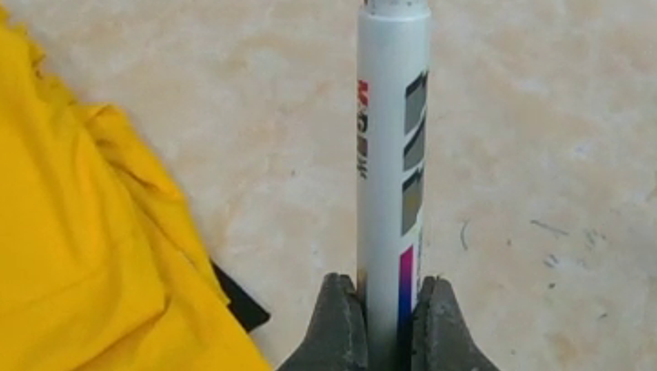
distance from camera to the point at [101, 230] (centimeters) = 39.6
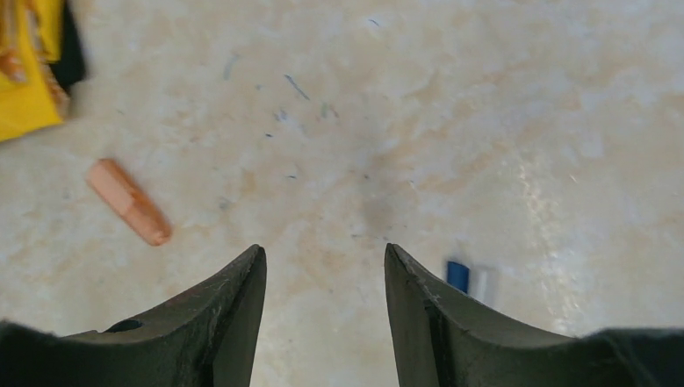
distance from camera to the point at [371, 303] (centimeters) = 26.0
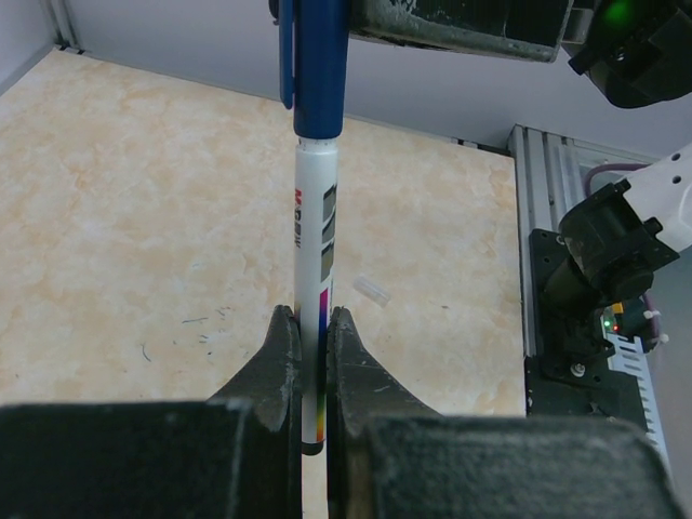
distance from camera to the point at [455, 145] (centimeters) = 68.5
